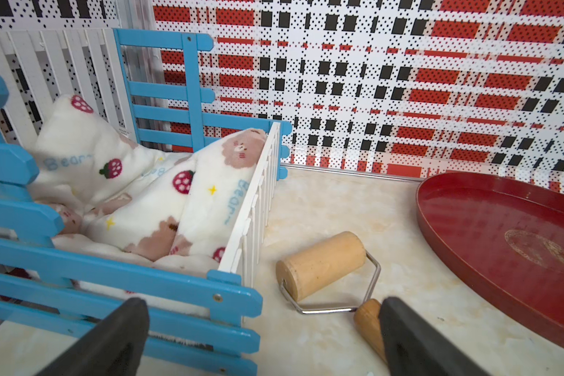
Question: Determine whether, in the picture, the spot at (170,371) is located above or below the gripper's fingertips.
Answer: In the picture, the spot at (170,371) is below the gripper's fingertips.

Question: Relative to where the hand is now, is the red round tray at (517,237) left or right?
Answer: My answer: right.

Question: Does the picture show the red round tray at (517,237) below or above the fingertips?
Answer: The red round tray at (517,237) appears above the fingertips in the picture.

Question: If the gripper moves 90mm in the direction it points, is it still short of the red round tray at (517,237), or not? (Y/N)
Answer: Y

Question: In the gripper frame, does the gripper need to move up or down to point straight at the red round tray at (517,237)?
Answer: It's down in the gripper's frame.

